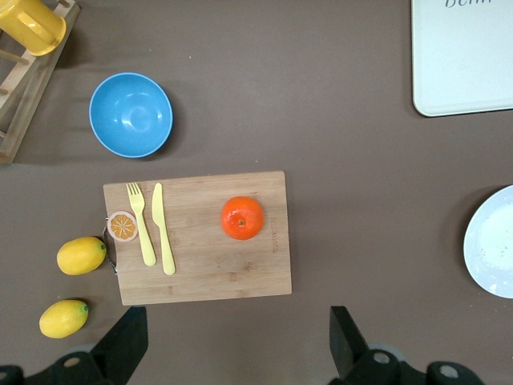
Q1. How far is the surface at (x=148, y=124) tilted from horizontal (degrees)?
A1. 6

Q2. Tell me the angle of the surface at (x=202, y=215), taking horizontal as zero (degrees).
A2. 2

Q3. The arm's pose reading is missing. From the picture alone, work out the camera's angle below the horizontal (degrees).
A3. 81

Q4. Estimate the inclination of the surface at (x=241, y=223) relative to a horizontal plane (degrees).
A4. 5

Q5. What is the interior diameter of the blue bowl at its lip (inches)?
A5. 4.8

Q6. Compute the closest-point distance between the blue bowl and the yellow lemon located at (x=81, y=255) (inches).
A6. 6.3

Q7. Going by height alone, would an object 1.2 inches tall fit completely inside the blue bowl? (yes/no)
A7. yes

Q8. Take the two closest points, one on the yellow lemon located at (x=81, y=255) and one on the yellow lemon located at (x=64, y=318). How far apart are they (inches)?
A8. 2.5

